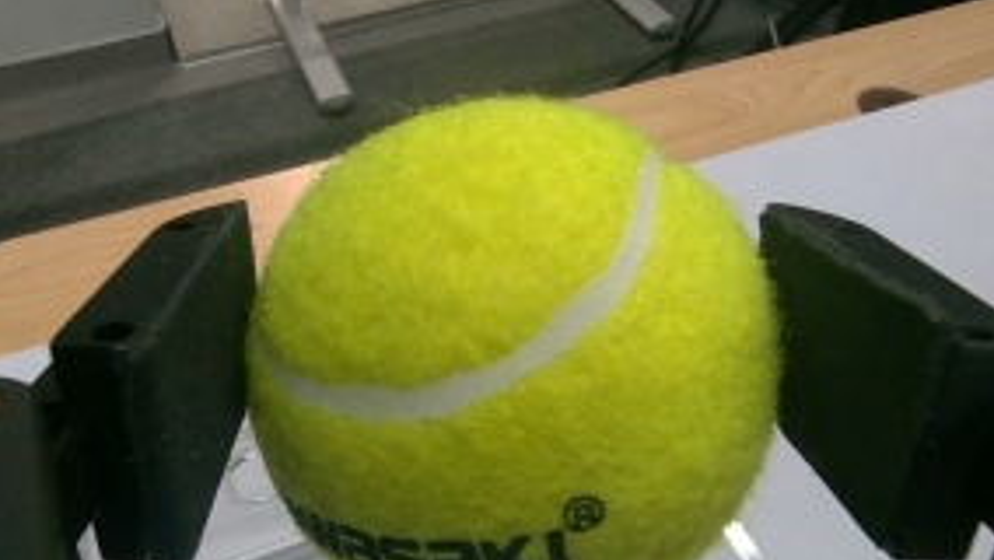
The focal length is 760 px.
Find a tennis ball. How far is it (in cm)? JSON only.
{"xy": [512, 358], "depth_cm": 6.4}
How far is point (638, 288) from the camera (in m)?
0.067
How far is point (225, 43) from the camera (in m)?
1.761
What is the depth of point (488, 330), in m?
0.065
